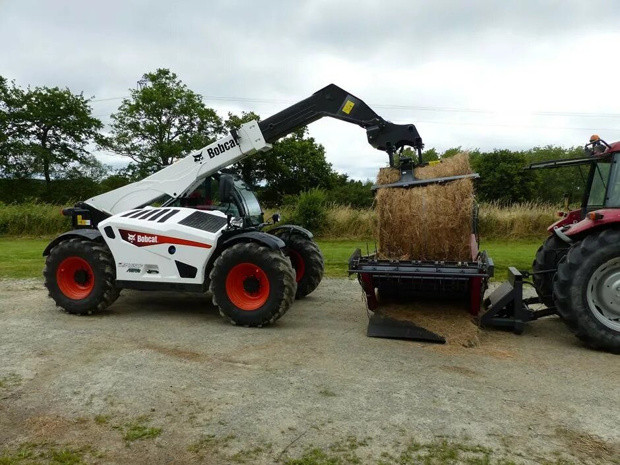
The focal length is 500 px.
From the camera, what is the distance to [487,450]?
3033 mm

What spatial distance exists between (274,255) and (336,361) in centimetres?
168

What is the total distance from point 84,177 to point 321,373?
36.6 m

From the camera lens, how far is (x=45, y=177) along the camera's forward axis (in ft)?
116

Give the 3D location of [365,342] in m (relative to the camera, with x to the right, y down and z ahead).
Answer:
(0.60, 1.18, 5.31)

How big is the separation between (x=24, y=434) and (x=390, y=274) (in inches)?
137

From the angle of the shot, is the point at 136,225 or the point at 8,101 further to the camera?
the point at 8,101

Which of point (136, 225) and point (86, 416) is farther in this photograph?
point (136, 225)

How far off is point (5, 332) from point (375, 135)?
5.08 m

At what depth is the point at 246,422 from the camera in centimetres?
341

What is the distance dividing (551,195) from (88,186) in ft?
100

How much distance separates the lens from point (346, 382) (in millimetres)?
4152

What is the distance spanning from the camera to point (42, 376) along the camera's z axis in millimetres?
4285

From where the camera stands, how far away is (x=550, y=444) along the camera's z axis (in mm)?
3109

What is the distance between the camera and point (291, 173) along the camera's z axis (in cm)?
3234

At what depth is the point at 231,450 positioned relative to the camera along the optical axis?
3049 millimetres

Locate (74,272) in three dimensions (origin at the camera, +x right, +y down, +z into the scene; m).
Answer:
(-3.16, 0.53, 6.66)

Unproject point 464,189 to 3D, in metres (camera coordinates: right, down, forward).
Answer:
(1.65, -0.46, 5.29)

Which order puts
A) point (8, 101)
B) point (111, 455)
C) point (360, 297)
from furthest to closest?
1. point (8, 101)
2. point (360, 297)
3. point (111, 455)

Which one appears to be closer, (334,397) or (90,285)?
(334,397)

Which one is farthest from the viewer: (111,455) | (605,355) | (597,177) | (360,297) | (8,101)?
(8,101)

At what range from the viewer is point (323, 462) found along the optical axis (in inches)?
115

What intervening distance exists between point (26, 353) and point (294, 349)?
2674 millimetres
